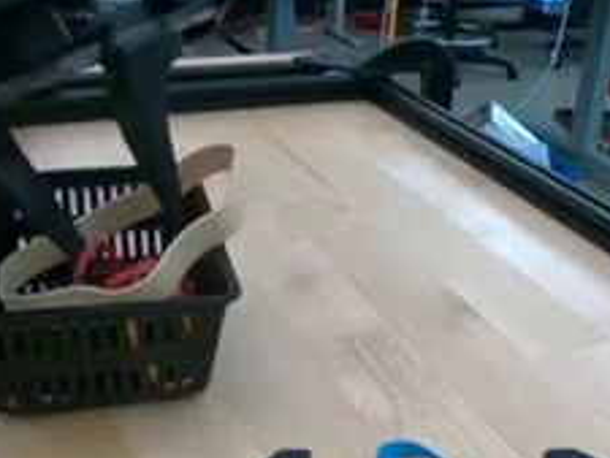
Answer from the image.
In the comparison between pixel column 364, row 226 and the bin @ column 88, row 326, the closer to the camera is the bin @ column 88, row 326.
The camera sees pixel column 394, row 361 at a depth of 0.40m.
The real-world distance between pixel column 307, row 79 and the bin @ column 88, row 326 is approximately 0.49m.
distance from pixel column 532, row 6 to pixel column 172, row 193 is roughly 4.72m
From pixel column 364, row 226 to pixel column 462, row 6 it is 4.41m.
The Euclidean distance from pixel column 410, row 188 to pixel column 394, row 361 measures 0.23m.
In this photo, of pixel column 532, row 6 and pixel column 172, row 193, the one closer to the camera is pixel column 172, row 193.
